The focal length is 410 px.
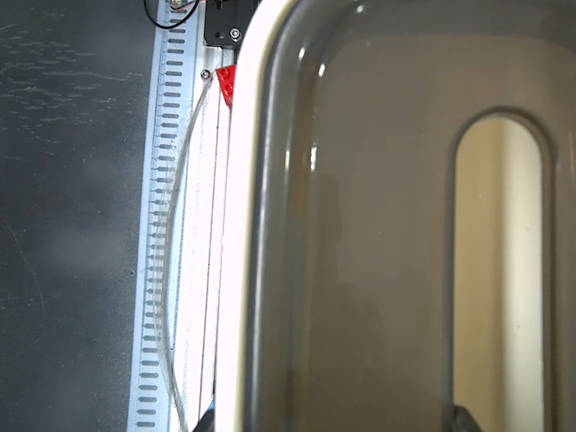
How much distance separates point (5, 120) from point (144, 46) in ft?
0.522

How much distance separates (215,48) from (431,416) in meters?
0.437

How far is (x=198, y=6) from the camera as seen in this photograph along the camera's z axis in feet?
1.505

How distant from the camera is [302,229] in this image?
9.4 cm

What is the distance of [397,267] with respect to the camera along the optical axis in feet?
0.303

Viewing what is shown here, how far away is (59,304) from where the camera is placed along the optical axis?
1.472ft

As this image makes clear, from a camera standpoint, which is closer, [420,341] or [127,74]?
[420,341]

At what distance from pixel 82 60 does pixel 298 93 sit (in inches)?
17.81

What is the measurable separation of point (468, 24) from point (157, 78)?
1.386ft

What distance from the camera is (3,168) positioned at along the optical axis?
46.2cm

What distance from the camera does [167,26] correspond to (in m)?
0.456

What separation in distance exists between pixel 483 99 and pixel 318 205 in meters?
0.046

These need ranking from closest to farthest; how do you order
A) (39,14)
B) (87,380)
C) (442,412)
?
(442,412) < (87,380) < (39,14)

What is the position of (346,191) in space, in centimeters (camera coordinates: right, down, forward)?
(1.4, -0.6, 9.4)

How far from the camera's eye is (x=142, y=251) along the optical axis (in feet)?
1.464

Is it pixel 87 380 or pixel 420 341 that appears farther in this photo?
pixel 87 380

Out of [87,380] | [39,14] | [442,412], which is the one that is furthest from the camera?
[39,14]

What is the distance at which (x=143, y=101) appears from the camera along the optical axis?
458mm

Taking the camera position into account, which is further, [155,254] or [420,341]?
[155,254]

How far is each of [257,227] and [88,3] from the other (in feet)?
1.596

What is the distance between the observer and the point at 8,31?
0.474 m

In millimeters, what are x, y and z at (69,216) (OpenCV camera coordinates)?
(-221, -1, 454)

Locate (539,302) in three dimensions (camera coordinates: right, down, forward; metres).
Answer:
(0.060, 0.019, 0.091)
